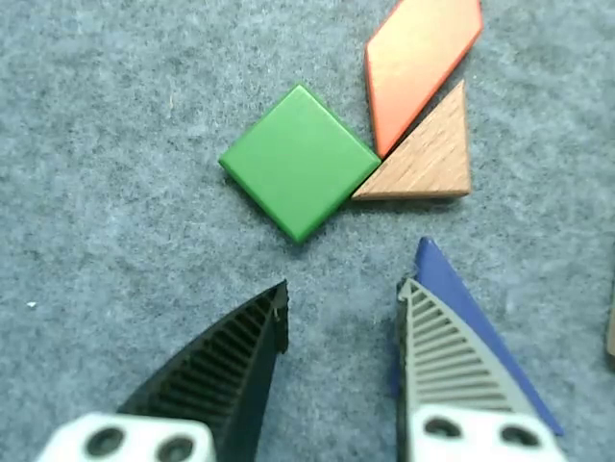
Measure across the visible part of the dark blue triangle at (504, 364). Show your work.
Actual size: about 6.4 cm
Edge pixels: (417, 250), (558, 435)
Size in pixels = sqrt((558 - 417)^2 + (435 - 250)^2) = 233 px
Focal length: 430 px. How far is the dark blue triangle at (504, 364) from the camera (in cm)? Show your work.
Distance from the camera = focal length * actual size / size in pixels = 430 * 6.4 / 233 = 11.8 cm
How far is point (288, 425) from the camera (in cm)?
13.0
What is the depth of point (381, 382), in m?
0.130
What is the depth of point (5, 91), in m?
0.144
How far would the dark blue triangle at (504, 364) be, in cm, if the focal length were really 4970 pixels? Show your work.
Distance from the camera = focal length * actual size / size in pixels = 4970 * 6.4 / 233 = 136.5 cm
